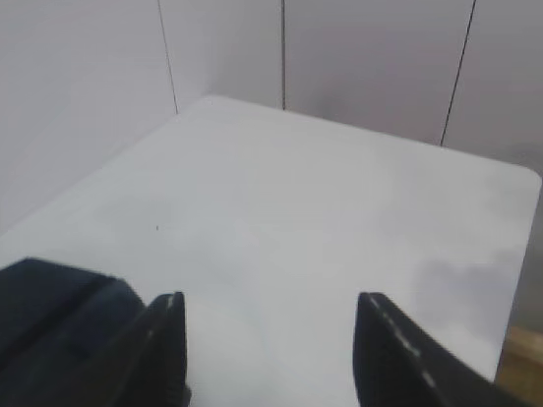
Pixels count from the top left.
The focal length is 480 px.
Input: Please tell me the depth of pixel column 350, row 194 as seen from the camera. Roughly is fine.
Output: About 61 centimetres
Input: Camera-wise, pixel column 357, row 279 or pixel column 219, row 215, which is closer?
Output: Pixel column 357, row 279
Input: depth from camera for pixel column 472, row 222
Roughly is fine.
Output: About 57 centimetres
